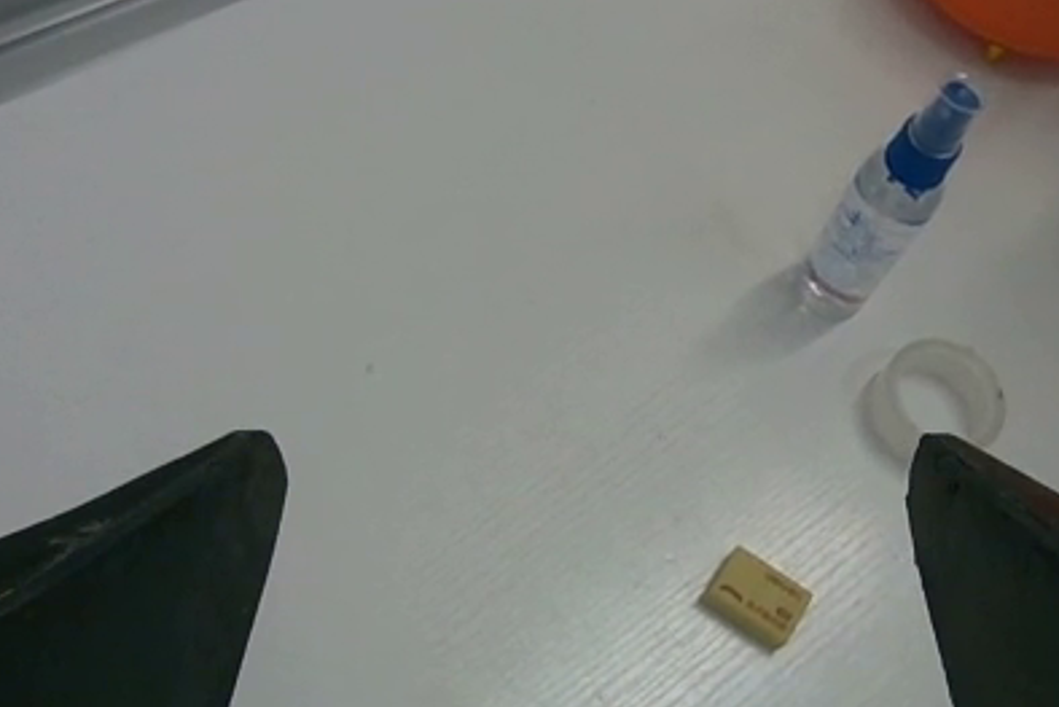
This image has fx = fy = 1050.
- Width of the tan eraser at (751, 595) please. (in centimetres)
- The width across the tan eraser at (751, 595) works out to 3.4 cm.
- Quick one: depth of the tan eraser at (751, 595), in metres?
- The tan eraser at (751, 595) lies at roughly 0.369 m from the camera.
